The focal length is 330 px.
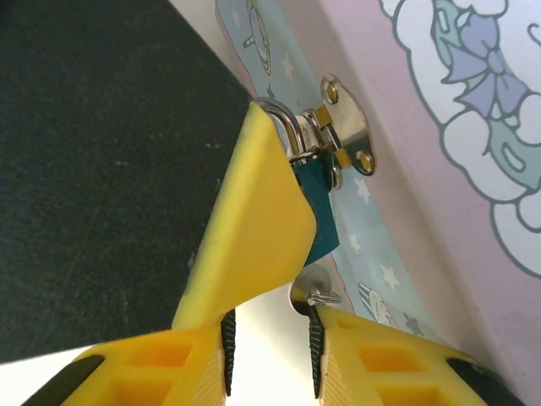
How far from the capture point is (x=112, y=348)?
0.067m

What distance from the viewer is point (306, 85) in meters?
0.096

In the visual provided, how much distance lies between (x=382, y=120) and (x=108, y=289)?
5.1cm

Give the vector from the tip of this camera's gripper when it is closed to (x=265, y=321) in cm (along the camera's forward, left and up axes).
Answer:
(5.2, 0.3, -1.9)

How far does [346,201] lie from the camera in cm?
9.0

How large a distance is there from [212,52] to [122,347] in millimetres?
59

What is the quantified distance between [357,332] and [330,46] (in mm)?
61

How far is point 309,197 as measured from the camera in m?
0.083

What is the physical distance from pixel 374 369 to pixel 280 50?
0.090 m

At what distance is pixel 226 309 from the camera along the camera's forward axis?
52mm

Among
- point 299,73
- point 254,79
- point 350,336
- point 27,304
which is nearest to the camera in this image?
point 27,304

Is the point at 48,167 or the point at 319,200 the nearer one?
the point at 48,167

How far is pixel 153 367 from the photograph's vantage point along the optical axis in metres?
0.061

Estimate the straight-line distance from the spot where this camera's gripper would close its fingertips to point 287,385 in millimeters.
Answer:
68

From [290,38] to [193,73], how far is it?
5.3cm

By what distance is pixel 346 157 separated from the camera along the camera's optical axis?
7.7 centimetres

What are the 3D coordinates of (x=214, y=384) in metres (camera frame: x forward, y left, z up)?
(0.066, 0.011, -0.036)

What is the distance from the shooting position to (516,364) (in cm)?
5.5

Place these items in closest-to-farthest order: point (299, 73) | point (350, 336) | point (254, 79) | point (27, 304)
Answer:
1. point (27, 304)
2. point (350, 336)
3. point (299, 73)
4. point (254, 79)

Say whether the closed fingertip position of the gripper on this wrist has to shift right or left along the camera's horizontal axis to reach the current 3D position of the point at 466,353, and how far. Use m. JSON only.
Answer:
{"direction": "right", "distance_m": 0.038}

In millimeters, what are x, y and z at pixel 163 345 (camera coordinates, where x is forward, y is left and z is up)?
(72, 23, -31)

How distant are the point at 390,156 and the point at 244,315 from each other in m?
0.108

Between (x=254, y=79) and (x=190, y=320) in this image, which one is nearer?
(x=190, y=320)

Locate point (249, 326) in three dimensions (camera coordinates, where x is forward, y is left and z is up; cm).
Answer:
(14.5, 0.8, -5.4)

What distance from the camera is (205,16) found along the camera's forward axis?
0.155 metres

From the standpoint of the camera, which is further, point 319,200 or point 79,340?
point 319,200

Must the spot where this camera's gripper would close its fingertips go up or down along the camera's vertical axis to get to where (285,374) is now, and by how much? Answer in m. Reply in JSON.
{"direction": "down", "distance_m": 0.041}
